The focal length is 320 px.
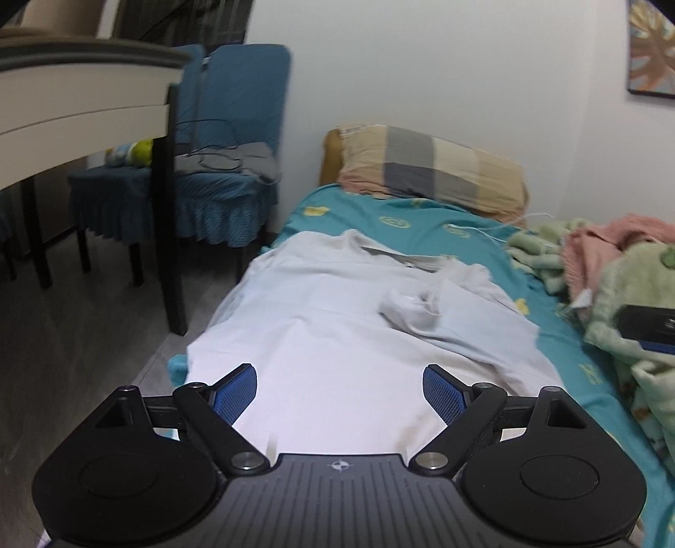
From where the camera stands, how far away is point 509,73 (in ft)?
3.056

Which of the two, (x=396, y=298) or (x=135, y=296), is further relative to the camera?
(x=135, y=296)

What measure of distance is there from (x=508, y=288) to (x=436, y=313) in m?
0.272

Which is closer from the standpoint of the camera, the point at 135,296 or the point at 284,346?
the point at 284,346

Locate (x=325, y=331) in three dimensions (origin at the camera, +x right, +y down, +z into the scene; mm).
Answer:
(-17, 41, 339)

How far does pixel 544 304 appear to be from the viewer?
584 millimetres

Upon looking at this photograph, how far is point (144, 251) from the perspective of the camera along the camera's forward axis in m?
1.165

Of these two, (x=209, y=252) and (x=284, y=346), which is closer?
(x=284, y=346)

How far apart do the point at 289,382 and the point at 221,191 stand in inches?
31.01

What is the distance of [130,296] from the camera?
0.964 m

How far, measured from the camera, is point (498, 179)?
3.239 ft

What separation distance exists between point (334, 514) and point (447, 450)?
3.2cm

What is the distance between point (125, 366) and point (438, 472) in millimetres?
930

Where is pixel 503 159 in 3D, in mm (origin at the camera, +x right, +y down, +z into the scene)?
(627, -518, 1025)

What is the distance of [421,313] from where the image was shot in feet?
1.252

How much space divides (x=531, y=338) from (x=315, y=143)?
3.632ft

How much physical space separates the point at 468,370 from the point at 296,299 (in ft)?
0.728

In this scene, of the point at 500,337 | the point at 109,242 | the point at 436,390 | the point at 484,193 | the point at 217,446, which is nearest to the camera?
the point at 217,446

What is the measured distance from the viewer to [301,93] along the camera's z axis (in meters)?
1.084

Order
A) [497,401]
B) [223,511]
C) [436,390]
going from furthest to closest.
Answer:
[436,390] > [497,401] > [223,511]

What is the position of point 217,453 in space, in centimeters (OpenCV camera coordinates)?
(-2.8, 3.6, 6.1)

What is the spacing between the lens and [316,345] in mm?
315

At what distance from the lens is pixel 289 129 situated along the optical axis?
1.162 meters
